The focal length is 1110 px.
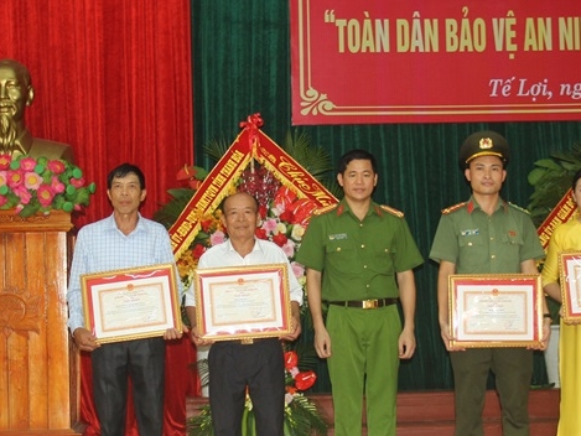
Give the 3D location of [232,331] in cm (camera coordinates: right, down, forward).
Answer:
(-23, 46, 446)

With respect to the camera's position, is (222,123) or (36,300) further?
(222,123)

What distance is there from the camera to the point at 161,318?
4.45 meters

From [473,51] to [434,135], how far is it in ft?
2.08

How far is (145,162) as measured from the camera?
273 inches

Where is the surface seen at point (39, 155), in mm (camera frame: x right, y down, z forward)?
(-1400, -348, 6257)

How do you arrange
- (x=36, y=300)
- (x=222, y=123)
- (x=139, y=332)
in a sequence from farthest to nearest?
(x=222, y=123) > (x=36, y=300) > (x=139, y=332)

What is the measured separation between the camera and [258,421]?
4.56 meters

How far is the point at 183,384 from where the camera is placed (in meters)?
6.90

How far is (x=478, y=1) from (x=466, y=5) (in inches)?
3.4

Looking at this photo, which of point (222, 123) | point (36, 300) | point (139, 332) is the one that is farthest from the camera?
point (222, 123)

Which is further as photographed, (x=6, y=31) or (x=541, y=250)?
(x=6, y=31)

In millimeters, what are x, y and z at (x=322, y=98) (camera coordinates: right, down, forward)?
(207, -765, 7110)

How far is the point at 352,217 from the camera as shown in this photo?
4.64 meters

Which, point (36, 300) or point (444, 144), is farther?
point (444, 144)

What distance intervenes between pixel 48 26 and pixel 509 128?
3.06 meters

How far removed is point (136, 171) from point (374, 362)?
125cm

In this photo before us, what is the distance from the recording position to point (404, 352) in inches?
181

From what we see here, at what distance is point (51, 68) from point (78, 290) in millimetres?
2737

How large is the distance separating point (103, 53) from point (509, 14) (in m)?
2.60

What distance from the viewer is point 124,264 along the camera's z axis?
4580mm

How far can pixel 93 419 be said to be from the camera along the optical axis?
22.1 feet

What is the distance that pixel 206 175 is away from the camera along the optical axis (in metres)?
6.23
